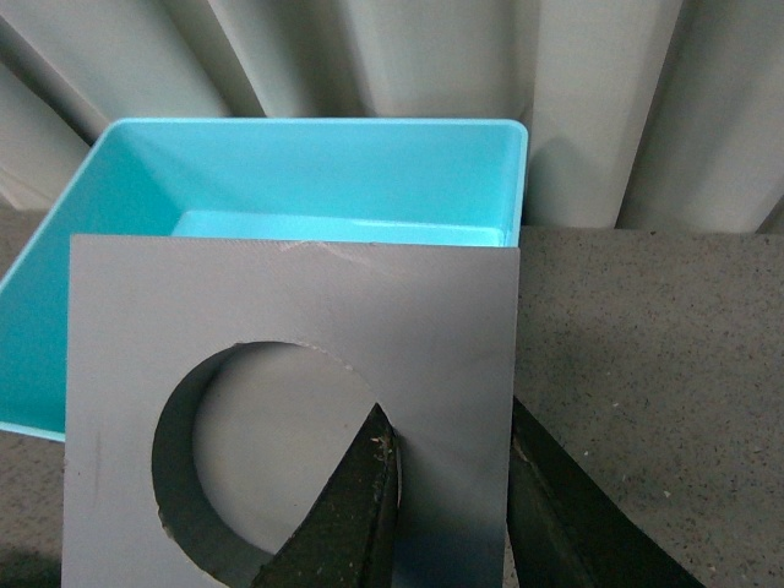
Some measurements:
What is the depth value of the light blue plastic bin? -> 36 centimeters, roughly.
